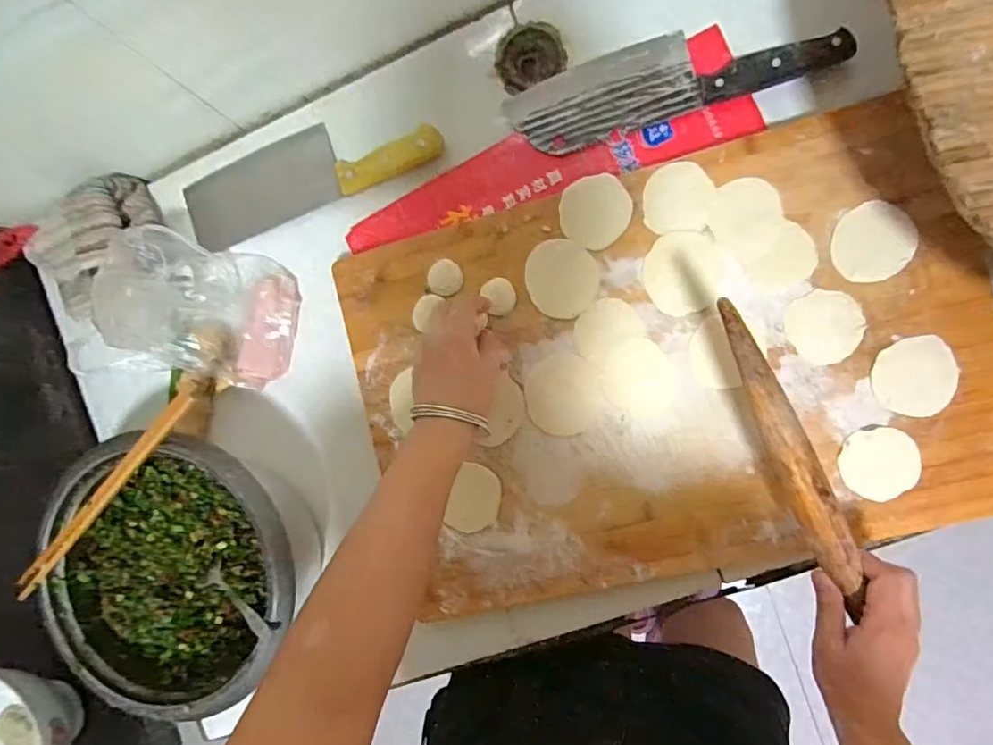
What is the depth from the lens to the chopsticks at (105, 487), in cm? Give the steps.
Edges: (196, 384), (17, 598)
True size across the line of sight ~ 24.6 cm
Apparent size = sqrt((196 - 17)**2 + (598 - 384)**2) = 279 px
Focal length ~ 540 px
Depth = focal length * true size / apparent size = 540 * 24.6 / 279 = 47.6 cm
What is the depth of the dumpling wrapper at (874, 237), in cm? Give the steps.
Edges: (830, 242), (918, 242)
True size across the line of sight ~ 7.6 cm
Apparent size = 918 - 830 = 88 px
Depth = focal length * true size / apparent size = 540 * 7.6 / 88 = 46.6 cm
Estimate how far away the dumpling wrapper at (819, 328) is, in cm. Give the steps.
Edges: (783, 328), (866, 328)
True size across the line of sight ~ 7.1 cm
Apparent size = 866 - 783 = 83 px
Depth = focal length * true size / apparent size = 540 * 7.1 / 83 = 46.2 cm
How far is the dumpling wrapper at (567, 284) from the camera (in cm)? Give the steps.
Edges: (562, 239), (562, 319)
True size across the line of sight ~ 7.4 cm
Apparent size = 319 - 239 = 80 px
Depth = focal length * true size / apparent size = 540 * 7.4 / 80 = 50.0 cm
